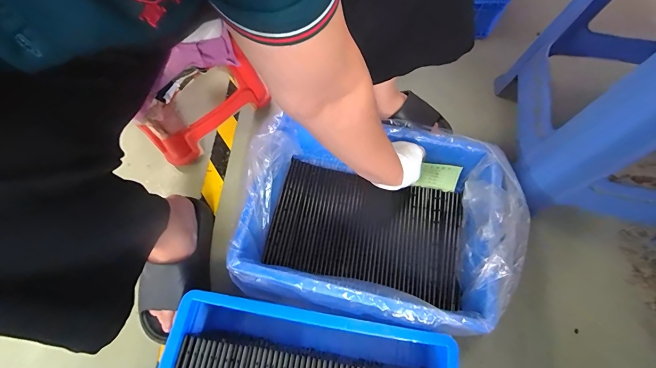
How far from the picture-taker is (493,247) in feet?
1.524

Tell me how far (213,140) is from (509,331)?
0.687m

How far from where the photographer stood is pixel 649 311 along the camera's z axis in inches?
20.86

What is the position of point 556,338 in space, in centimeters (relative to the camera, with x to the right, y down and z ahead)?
(38.7, 26.3, 52.1)

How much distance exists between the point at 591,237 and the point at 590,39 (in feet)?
1.248

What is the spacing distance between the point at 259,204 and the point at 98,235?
9.15 inches

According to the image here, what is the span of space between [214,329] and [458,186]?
517mm

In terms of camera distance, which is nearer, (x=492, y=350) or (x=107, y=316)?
(x=107, y=316)

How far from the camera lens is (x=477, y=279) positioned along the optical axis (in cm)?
47.1

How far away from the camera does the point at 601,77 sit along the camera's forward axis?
63.1 centimetres

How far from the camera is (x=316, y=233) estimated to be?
594mm

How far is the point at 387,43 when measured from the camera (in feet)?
1.435

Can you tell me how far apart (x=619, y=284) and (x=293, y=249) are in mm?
593

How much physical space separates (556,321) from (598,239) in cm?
18.3

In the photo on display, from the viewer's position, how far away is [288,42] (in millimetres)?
219

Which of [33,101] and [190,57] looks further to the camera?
[190,57]

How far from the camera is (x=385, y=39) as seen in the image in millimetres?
431

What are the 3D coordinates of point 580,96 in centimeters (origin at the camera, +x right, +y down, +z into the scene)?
(54.3, -18.9, 66.1)

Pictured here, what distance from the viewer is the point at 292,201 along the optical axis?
2.005 ft

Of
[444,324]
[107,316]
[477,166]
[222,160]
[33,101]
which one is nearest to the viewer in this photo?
[33,101]

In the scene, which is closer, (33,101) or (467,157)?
(33,101)

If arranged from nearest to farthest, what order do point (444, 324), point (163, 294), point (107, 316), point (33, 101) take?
point (33, 101) < point (107, 316) < point (444, 324) < point (163, 294)

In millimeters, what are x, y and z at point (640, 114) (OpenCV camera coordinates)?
(413, -93, 405)
